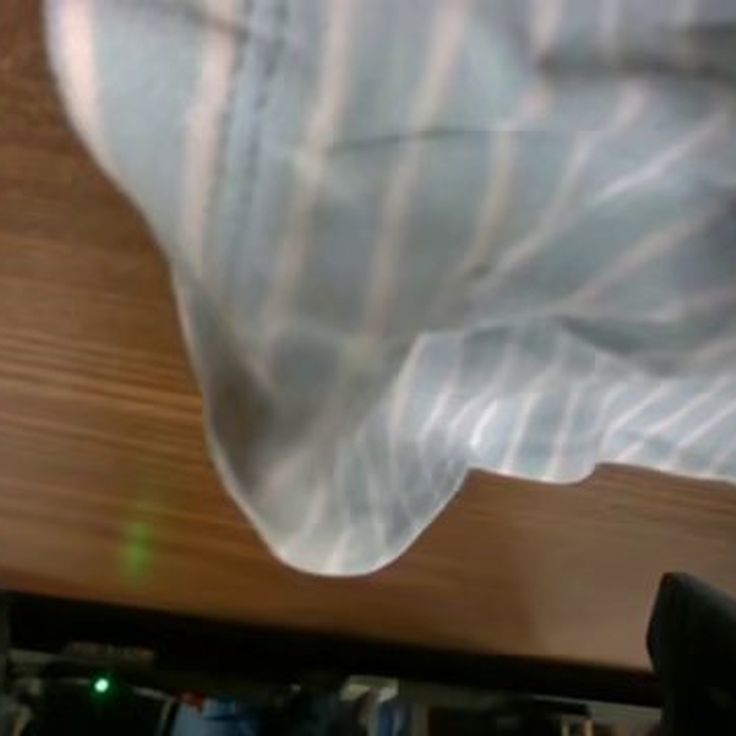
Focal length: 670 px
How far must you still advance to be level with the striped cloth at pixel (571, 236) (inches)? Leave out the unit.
1.7

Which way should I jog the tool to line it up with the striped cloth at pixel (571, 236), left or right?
right

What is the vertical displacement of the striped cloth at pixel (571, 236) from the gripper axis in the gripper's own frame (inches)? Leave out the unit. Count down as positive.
-1.7

